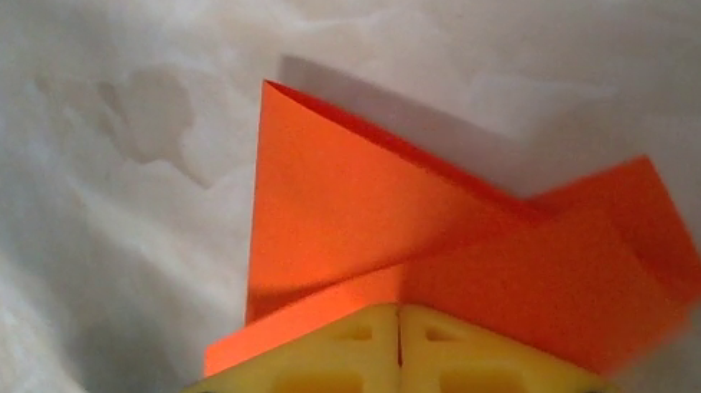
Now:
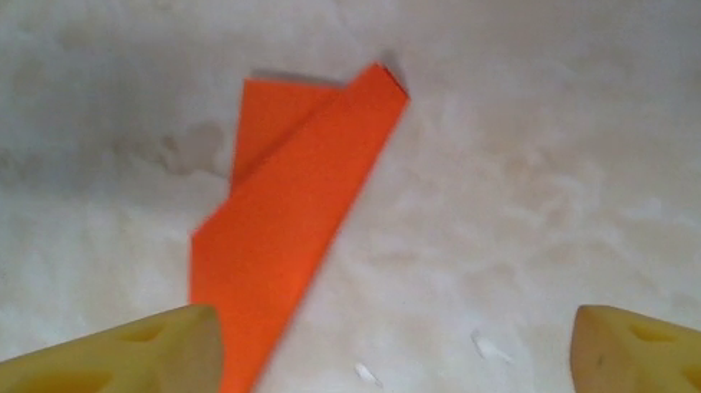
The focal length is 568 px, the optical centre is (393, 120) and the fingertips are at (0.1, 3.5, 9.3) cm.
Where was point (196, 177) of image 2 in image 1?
[160, 171]
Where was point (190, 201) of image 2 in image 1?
[160, 211]
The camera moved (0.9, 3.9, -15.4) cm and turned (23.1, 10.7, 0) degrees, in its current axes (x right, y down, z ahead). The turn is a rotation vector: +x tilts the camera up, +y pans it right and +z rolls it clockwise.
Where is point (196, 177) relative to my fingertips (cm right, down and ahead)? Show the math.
Match in image 1: (160, 171)
Lens distortion: small
Without the rotation = (160, 171) rotated by (-23.1, -10.7, 0) degrees = (-22, 447)
Disparity in y = 447 - 177 = 270 px
Pixels from centre = 447 - 120 = 327 px
Depth = (focal length * move down - pixels from centre * move ahead) / disparity = (568 * 3.9 - 327 * (-15.4)) / 270 = (2215.2 - (-5035.8)) / 270 = 7251 / 270 = 26.9 cm
Right of the camera = (x - centre x) * depth / focal length = (196 - 393) * 26.9 / 568 = -9.3 cm
Down from the camera = (y - centre y) * depth / focal length = (177 - 120) * 26.9 / 568 = 2.7 cm
From the fingertips = (right, down, depth) - fingertips = (-9.3, 2.7, 26.9) - (0.1, 3.5, 9.3) = (-9.4, -0.8, 17.6) cm
Would the fingertips close on that exact spot? no
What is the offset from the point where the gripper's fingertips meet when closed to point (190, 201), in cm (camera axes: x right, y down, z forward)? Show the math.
Match in image 1: (160, 211)
Lens distortion: small
Without the rotation = (160, 211) rotated by (-23.1, -10.7, 0) degrees = (-35, 507)
Disparity in y = 507 - 201 = 306 px
Pixels from centre = 507 - 120 = 387 px
Depth = (focal length * move down - pixels from centre * move ahead) / disparity = (568 * 3.9 - 387 * (-15.4)) / 306 = (2215.2 - (-5959.8)) / 306 = 8175 / 306 = 26.7 cm
Right of the camera = (x - centre x) * depth / focal length = (190 - 393) * 26.7 / 568 = -9.5 cm
Down from the camera = (y - centre y) * depth / focal length = (201 - 120) * 26.7 / 568 = 3.8 cm
From the fingertips = (right, down, depth) - fingertips = (-9.5, 3.8, 26.7) - (0.1, 3.5, 9.3) = (-9.6, 0.3, 17.4) cm
Would the fingertips close on that exact spot? no
